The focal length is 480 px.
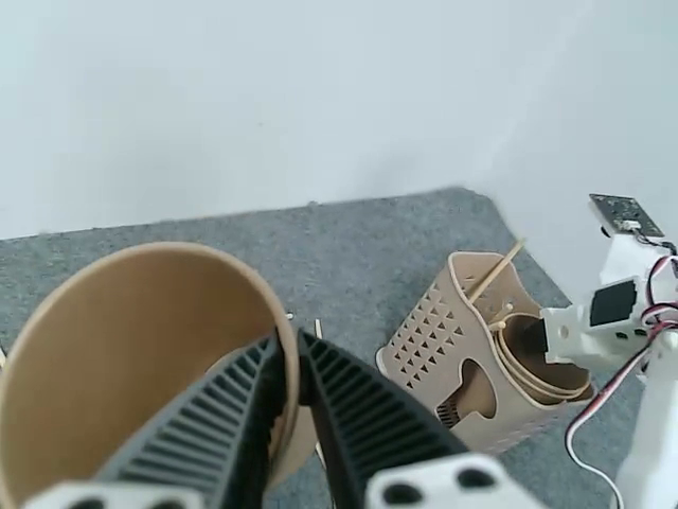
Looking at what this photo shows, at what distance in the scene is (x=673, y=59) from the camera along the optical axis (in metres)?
0.64

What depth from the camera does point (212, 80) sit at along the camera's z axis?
0.52m
